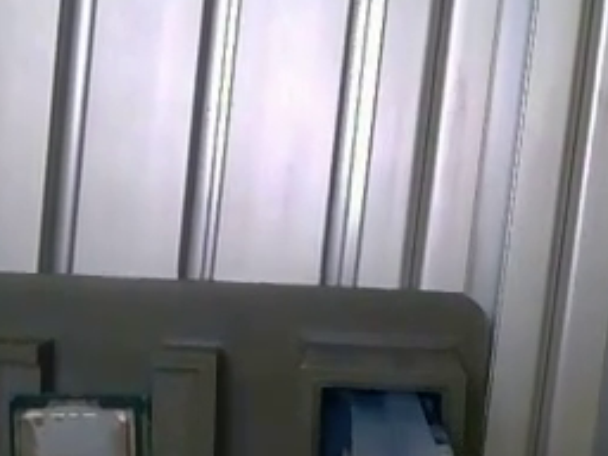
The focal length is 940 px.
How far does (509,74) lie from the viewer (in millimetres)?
252

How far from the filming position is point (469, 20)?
0.253m

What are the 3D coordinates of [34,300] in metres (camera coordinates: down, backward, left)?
(0.019, -0.252, 0.072)

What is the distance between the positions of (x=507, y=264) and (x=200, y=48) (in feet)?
0.332

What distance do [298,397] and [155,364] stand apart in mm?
38

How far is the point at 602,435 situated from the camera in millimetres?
252

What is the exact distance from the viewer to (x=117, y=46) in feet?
0.848

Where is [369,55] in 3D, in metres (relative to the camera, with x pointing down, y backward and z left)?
(-0.046, -0.255, -0.018)

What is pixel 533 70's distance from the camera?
251 millimetres

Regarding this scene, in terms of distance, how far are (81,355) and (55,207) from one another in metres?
0.042

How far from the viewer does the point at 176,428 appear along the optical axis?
0.245 meters

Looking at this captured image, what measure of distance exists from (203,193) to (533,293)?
94mm

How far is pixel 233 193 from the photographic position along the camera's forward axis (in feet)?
0.844

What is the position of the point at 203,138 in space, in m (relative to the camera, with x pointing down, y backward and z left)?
(-0.024, -0.258, 0.027)

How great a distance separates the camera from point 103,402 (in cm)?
24.7

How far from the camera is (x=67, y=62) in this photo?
10.24 inches

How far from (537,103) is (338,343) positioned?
83 mm
